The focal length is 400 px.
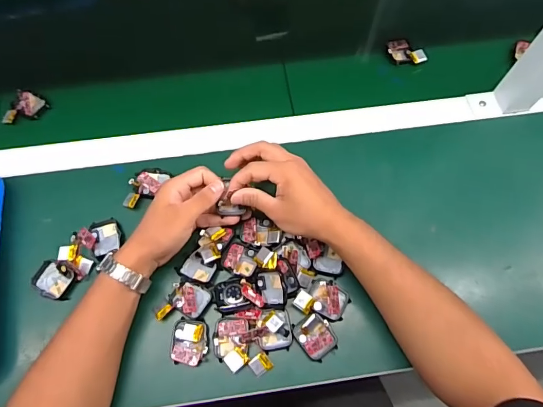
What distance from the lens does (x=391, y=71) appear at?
0.591 metres

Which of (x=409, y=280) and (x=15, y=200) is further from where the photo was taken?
(x=15, y=200)

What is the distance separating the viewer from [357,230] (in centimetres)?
40.6

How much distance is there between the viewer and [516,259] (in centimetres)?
46.9

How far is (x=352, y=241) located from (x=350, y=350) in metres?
0.128

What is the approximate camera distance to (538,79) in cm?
48.9

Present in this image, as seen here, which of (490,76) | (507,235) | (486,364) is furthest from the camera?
(490,76)

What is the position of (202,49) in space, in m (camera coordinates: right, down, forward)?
(-0.211, -0.473, 1.218)

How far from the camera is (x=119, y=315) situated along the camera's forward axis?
0.403 m

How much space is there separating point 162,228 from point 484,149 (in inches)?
17.69

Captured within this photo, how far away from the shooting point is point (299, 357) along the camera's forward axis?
431mm

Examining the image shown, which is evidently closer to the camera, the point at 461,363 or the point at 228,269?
the point at 461,363

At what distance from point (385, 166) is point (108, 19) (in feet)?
3.153

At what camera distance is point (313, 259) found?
18.18 inches

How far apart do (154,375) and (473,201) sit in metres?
0.432

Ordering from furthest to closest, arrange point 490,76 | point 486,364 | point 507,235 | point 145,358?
point 490,76
point 507,235
point 145,358
point 486,364

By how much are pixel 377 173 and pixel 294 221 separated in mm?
166

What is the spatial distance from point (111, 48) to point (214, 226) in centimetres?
93.8

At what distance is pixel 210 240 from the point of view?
1.555 feet

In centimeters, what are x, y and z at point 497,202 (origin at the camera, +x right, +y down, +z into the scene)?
(28.7, -0.1, 50.4)

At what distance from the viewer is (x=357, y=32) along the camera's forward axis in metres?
1.000

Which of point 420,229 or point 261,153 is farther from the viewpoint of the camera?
point 420,229

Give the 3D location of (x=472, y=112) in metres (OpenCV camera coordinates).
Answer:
(0.280, -0.126, 0.551)
